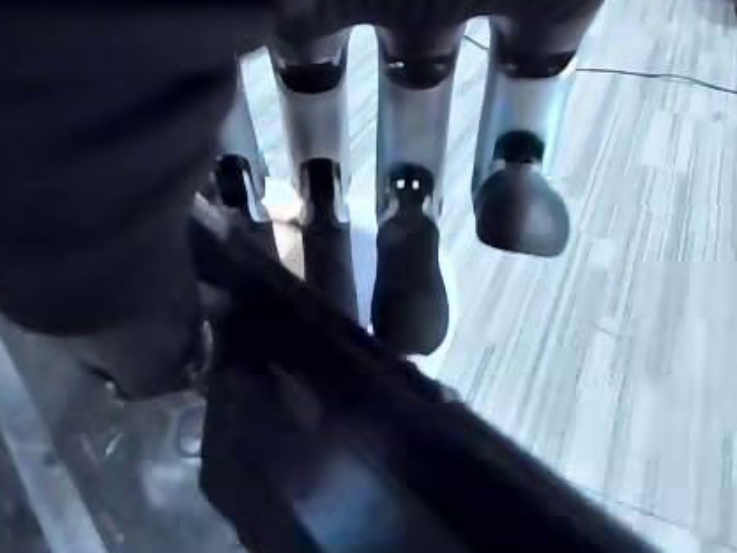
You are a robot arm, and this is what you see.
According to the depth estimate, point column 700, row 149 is 1000 mm from the camera.
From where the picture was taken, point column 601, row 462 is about 658 mm away.
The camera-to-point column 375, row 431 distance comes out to 79 mm.
